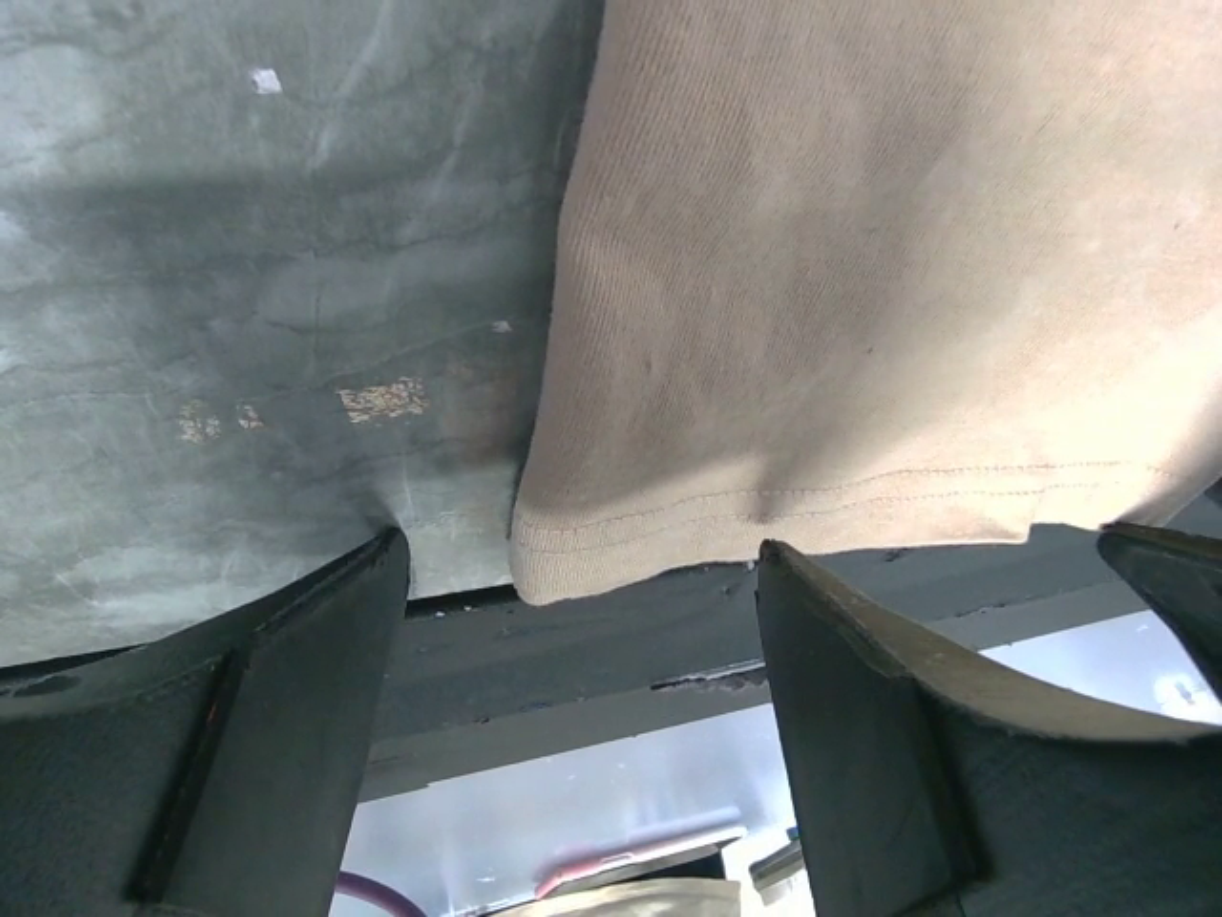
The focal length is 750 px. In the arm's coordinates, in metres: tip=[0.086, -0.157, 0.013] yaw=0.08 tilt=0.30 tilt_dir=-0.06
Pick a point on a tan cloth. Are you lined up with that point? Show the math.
Tan cloth: pixel (888, 277)
Going straight down, the gripper lands at: (578, 552)
Error right in the picture ≈ 0.053 m
Error up in the picture ≈ 0.054 m
Picture right, in the arm's axes = (cos(yaw), sin(yaw)) = (cos(0.08), sin(0.08)) = (0.997, 0.080)
Picture up, in the arm's axes = (-sin(yaw), cos(yaw)) = (-0.080, 0.997)
Move = error right · picture right + error up · picture up = 0.053 · (0.997, 0.080) + 0.054 · (-0.080, 0.997) = (0.049, 0.058) m
Target = tip + move = (0.086, -0.157) + (0.049, 0.058) = (0.135, -0.099) m
Distance to move = √(0.049² + 0.058²) = 0.076 m
Lined up (within 0.02 m)? 0.076 ≥ 0.02, so no
